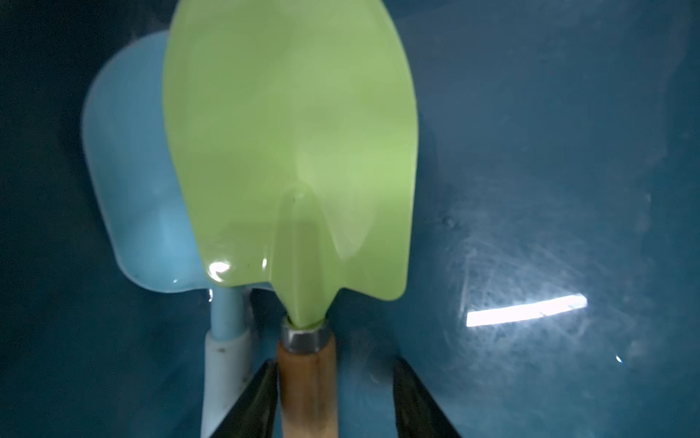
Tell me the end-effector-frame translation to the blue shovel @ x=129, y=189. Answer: left by 67mm / up by 59mm / forward by 10mm
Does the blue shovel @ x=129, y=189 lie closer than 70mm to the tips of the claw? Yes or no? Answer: no
